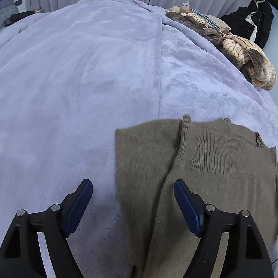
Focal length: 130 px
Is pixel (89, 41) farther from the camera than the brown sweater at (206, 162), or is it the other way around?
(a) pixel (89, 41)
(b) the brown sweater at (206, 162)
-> (a)
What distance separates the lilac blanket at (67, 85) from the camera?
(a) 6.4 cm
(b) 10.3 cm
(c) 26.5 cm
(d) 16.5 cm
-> (d)
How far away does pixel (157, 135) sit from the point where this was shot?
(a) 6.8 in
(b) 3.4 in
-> (a)
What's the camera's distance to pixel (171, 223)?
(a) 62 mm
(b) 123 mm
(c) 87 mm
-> (b)
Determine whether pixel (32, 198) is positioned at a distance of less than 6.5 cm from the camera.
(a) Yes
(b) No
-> (b)
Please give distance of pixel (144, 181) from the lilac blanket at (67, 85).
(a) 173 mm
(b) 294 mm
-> (a)
